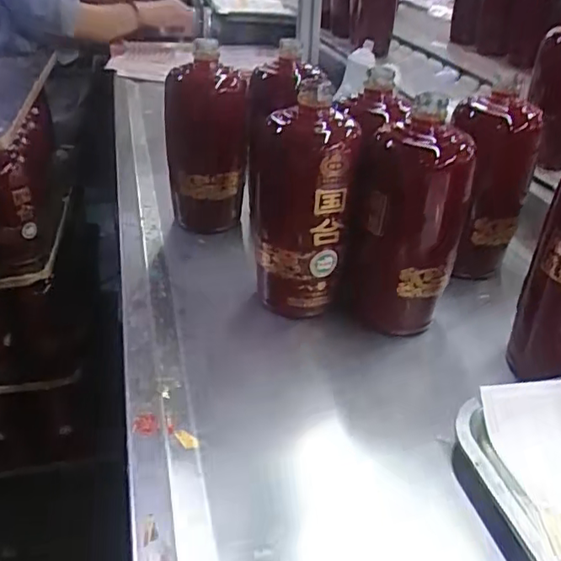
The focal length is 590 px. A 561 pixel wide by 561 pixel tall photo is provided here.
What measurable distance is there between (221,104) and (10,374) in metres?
0.683

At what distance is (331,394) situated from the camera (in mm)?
443

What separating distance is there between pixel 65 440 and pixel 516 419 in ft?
3.101

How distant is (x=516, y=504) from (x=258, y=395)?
0.607ft

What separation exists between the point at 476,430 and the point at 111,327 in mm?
788

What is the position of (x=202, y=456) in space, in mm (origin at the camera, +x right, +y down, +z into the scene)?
(-51, 115, 388)

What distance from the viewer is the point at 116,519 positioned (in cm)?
115.5

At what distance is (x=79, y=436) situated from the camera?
1.130 m

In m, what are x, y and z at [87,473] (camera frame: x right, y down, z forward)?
(-0.375, 0.375, 1.147)

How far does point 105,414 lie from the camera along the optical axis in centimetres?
112.6

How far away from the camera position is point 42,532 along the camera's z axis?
1.131 meters

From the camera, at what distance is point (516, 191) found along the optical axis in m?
0.578

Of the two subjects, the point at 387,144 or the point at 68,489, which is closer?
the point at 387,144

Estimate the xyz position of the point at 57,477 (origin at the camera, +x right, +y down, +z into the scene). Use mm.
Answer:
(-429, 379, 1138)

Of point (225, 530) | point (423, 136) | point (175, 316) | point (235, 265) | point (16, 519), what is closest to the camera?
point (225, 530)

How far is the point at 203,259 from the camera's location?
1.941 ft

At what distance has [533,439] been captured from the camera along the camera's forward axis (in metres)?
0.394

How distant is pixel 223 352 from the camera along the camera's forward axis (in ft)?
1.560

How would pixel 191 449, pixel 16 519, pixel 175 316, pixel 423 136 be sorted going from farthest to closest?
1. pixel 16 519
2. pixel 175 316
3. pixel 423 136
4. pixel 191 449

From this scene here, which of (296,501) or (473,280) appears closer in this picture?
(296,501)

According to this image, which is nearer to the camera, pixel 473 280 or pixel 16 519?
pixel 473 280

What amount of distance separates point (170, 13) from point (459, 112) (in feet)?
3.670

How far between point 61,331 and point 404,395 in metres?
0.777
